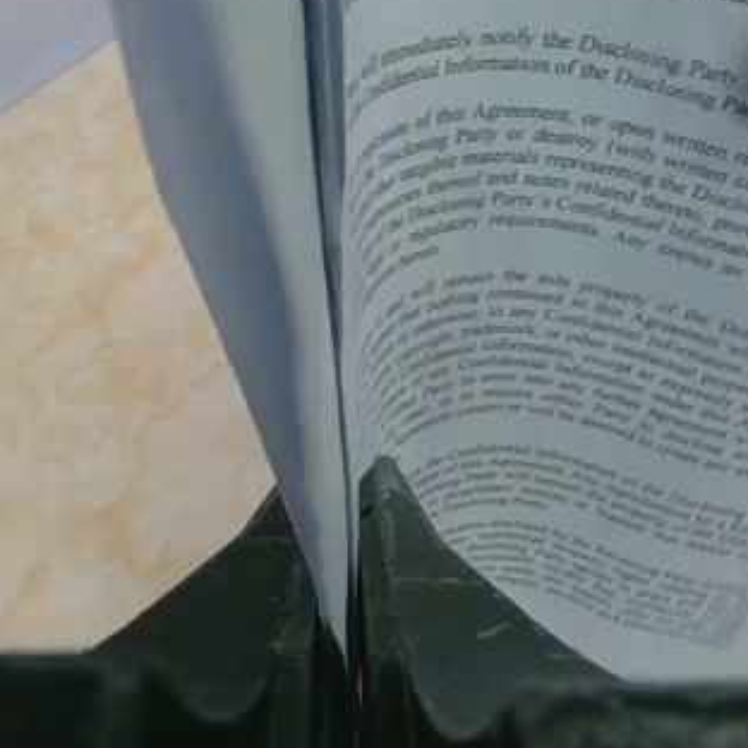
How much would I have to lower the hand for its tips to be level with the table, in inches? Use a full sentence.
To bring its tips level with the table, the hand must descend 7.4 inches.
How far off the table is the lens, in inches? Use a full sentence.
The lens's height over the table is 12.2 inches.
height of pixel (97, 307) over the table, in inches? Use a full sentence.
Relative to the table, the height of pixel (97, 307) is 0.0 inches.
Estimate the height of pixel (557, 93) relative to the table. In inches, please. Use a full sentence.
Relative to the table, the height of pixel (557, 93) is 8.6 inches.
